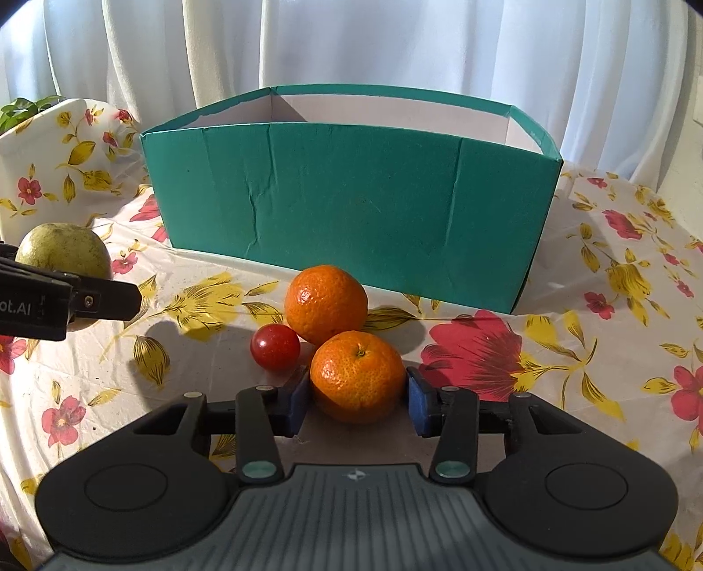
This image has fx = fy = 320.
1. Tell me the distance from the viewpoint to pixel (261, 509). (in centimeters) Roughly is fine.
Approx. 4 centimeters
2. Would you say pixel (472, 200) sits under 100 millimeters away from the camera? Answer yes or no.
No
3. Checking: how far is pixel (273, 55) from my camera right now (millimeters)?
Approx. 369 millimeters
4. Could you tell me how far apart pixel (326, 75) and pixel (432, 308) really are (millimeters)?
Approx. 402 millimeters
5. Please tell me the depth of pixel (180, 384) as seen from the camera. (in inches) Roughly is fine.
Approx. 6 inches
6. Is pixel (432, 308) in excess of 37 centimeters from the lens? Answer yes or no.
No
